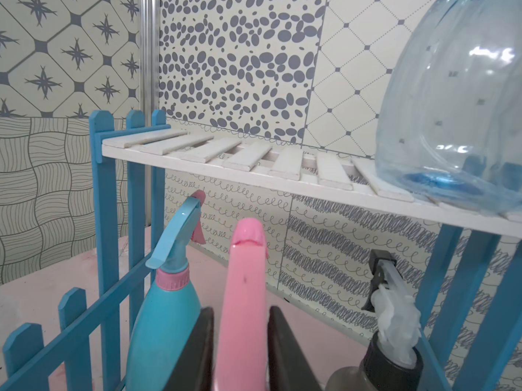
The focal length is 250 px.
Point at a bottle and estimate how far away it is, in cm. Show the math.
Location: (168, 313)
Opposite edges: (147, 294), (200, 305)
Apparent size = sqrt((200 - 147)^2 + (305 - 294)^2) = 54 px
Actual size ≈ 5.1 cm
Distance = focal length * actual size / apparent size = 250 * 5.1 / 54 = 23.6 cm
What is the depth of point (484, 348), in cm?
16.2
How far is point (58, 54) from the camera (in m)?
0.451
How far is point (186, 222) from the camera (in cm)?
22.7
